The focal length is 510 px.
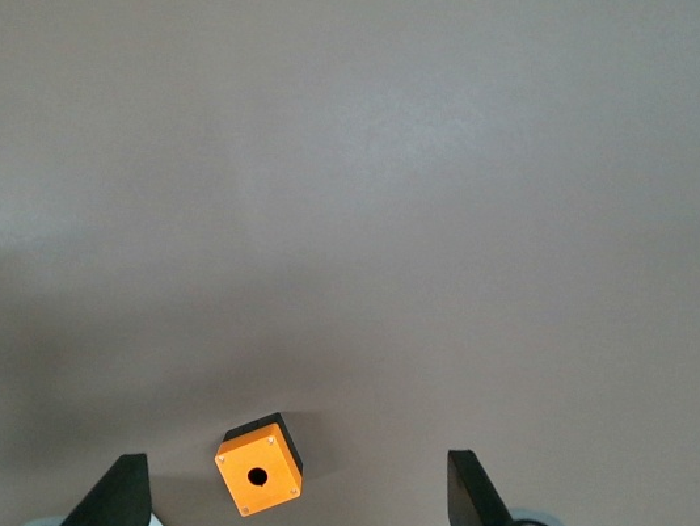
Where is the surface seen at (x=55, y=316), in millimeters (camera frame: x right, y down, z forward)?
(-345, 63, 578)

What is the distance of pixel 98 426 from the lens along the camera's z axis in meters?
0.60

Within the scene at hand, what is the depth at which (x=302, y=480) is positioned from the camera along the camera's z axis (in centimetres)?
61.5

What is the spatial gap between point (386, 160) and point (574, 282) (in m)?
0.26

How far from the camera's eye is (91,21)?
539 mm

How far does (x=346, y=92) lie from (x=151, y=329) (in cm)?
35.1

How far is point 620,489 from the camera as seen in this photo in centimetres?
62.8

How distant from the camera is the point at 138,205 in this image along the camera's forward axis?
0.56 m

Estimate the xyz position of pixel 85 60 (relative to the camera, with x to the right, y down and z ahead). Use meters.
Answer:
(-0.288, -0.220, 0.544)

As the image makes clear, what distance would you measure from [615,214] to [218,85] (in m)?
0.47

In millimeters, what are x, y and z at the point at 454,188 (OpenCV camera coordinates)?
(116, -83, 574)

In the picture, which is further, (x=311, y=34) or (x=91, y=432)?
(x=91, y=432)

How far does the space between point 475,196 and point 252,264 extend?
26.3 centimetres

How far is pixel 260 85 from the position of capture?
553 mm

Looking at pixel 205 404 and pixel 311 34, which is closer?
pixel 311 34

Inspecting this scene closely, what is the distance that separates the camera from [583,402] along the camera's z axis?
0.61 meters

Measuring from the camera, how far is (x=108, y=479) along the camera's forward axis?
13.6 centimetres

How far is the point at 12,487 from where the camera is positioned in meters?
0.60

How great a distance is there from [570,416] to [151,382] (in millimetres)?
505

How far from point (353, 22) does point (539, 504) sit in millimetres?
609

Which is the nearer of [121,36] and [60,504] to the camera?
[121,36]
